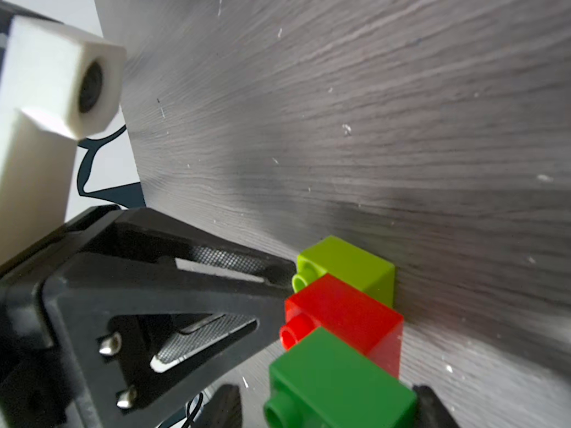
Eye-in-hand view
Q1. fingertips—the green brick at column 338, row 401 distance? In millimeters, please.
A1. The straight-line distance between the gripper tips and the green brick at column 338, row 401 is 15 millimeters.

